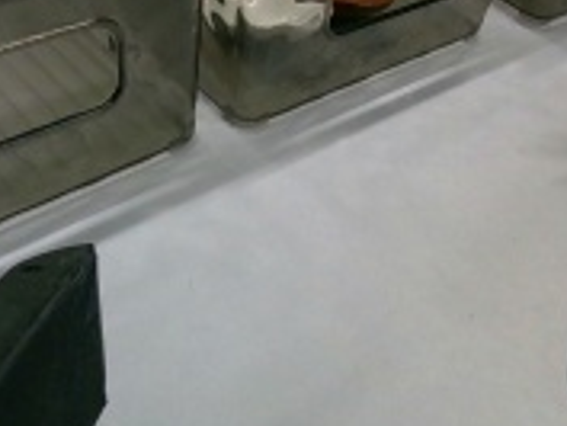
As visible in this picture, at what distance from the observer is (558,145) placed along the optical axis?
291 mm

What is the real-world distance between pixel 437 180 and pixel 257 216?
7.3cm

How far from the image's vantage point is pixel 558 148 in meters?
0.289

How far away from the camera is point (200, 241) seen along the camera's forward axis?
0.747 ft

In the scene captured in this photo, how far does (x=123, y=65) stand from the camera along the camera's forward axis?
0.212 meters

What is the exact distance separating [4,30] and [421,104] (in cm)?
17.6

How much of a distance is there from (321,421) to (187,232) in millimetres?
78

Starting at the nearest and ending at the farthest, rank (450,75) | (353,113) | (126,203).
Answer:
(126,203), (353,113), (450,75)

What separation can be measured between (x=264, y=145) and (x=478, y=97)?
105 mm

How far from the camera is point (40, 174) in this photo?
0.711 feet

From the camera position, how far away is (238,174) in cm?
25.2

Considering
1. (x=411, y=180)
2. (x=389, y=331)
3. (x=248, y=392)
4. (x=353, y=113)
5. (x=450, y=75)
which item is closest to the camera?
(x=248, y=392)

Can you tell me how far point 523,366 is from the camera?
210mm

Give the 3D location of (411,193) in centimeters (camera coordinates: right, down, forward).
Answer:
(4.7, -0.7, 25.8)

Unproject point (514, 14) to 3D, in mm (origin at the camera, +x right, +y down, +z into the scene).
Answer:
(119, -102, 361)

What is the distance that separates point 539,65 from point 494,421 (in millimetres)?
197

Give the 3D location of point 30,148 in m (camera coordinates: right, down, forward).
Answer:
(-0.076, -0.019, 0.209)

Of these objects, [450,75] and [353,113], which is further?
[450,75]

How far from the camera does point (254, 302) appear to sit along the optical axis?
21.4 centimetres

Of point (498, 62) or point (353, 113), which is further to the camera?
point (498, 62)

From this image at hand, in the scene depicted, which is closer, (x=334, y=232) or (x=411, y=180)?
(x=334, y=232)

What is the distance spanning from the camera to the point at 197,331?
8.01 inches

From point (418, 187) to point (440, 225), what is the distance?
0.020m
